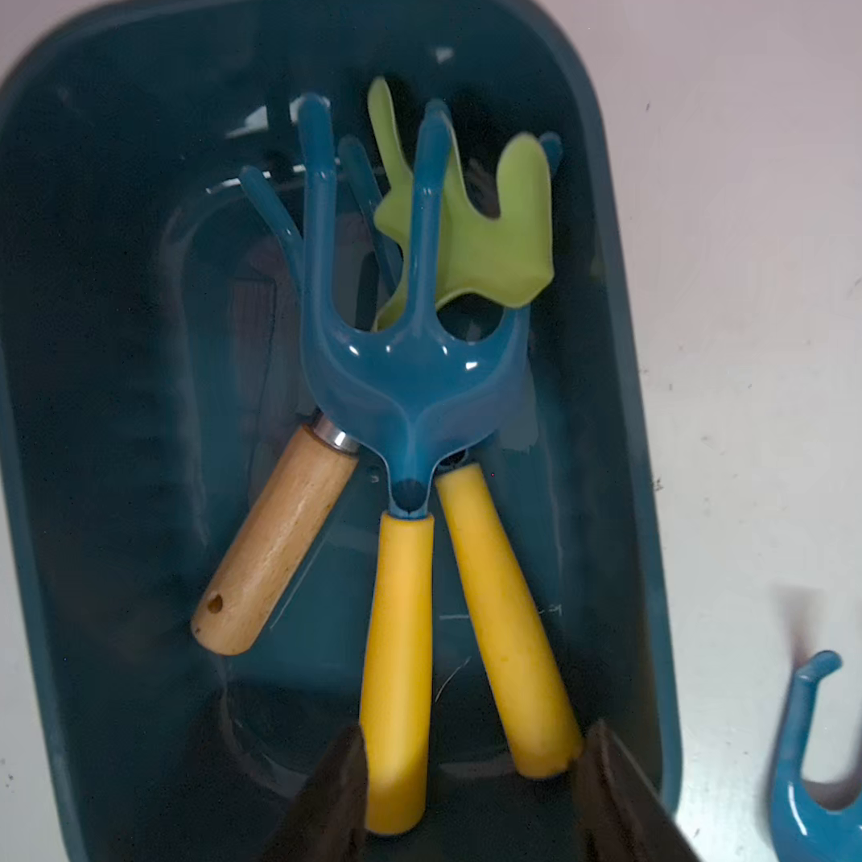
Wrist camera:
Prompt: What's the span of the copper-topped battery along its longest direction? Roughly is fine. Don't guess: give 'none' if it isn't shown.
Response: none

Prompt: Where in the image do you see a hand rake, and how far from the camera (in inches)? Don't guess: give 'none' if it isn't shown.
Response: 406,446, 7in

